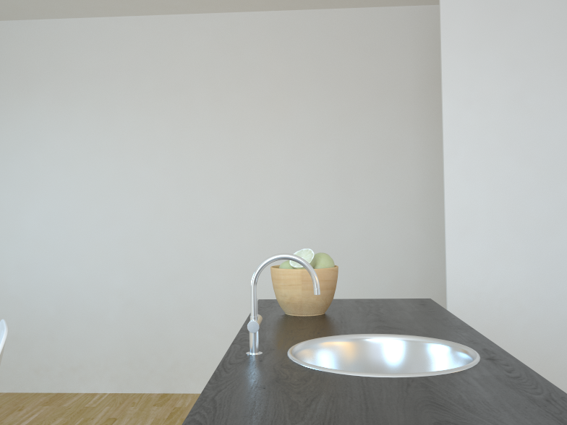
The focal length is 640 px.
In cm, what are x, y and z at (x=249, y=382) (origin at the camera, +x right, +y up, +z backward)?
(-6, -30, -115)

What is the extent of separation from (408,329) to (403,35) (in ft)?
10.7

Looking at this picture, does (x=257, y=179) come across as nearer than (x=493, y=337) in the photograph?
No

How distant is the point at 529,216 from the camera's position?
3.10 meters

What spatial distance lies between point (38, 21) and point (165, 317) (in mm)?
2344

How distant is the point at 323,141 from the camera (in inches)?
177

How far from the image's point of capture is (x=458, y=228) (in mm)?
3116

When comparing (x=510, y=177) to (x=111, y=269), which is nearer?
(x=510, y=177)

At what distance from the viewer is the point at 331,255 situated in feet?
14.7

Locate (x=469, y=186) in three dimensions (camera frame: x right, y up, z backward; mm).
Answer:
(895, 125, -3114)

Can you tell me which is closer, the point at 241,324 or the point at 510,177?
the point at 510,177

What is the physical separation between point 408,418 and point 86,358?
4025 mm

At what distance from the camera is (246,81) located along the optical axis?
4.52 metres

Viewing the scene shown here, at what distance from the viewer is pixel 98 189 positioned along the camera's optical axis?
4566mm

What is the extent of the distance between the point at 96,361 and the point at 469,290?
274 cm

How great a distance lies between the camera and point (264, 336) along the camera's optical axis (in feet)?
5.19

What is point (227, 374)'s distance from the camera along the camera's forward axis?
1212 mm

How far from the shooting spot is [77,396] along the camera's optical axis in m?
4.48

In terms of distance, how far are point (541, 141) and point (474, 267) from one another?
685 millimetres

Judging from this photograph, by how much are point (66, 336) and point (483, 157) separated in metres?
3.13

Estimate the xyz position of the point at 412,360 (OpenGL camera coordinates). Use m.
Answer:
(0.30, -0.35, -1.53)
